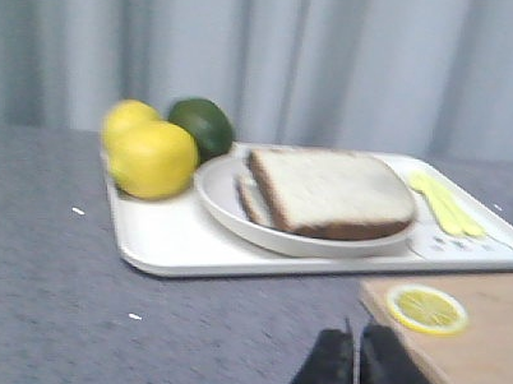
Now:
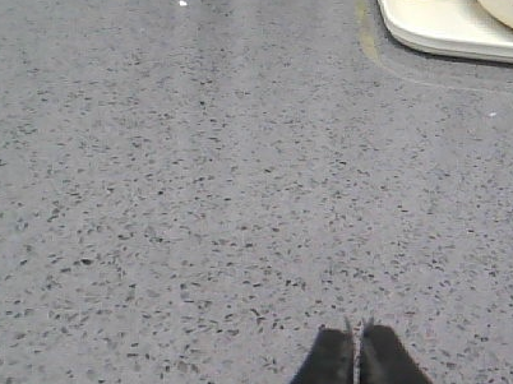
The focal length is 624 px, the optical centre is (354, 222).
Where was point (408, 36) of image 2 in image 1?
[143, 265]
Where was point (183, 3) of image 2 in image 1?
out of view
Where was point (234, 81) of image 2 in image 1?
out of view
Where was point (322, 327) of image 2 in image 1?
out of view
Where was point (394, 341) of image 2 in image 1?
on the gripper
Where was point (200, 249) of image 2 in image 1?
out of view
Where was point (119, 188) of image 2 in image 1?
out of view
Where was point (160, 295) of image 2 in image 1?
out of view
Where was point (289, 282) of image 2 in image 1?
out of view
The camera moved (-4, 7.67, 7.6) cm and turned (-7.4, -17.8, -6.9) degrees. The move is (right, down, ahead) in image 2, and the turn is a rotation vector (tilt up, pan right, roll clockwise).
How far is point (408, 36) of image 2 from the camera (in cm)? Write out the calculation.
Same point in image 1: (143, 265)
Lens distortion: small
Without the rotation = (143, 265) rotated by (7.4, 17.8, 6.9) degrees = (345, 171)
Disparity in y = 171 - 36 = 135 px
Pixels from centre = 171 - 222 = -51 px
Depth = (focal length · move down - pixels from centre · move ahead) / disparity = (624 · 7.67 - (-51) · 7.6) / 135 = (4786.08 - (-387.6)) / 135 = 5173.68 / 135 = 38.3 cm
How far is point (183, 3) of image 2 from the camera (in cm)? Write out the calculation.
Same point in image 1: out of view, so can't triangulate
Depth by eye ≈ 41.1 cm
